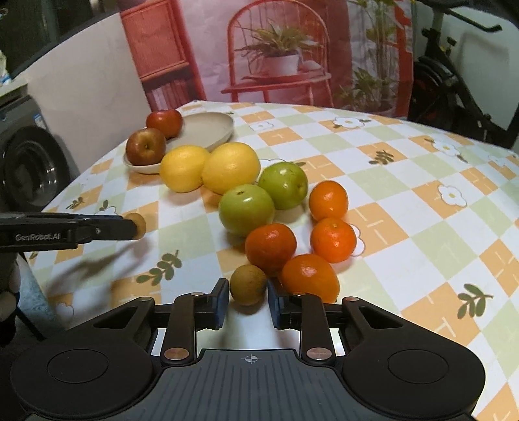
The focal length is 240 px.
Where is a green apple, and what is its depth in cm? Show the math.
Position in the image: (246, 209)
Edges: (222, 223), (268, 195)
Size in the image = √((268 - 222)² + (223 - 195)²) = 54 px
Actual size ≈ 4.6 cm
Depth = focal length · actual size / size in the image = 240 · 4.6 / 54 = 20.4 cm
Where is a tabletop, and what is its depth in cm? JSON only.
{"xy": [422, 207], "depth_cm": 20.6}
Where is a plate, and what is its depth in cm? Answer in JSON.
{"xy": [208, 130], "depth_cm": 40.9}
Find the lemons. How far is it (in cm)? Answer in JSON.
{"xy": [231, 167], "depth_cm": 23.4}
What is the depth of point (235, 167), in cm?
23.5
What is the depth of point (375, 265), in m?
0.174
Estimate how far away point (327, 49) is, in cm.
74.7
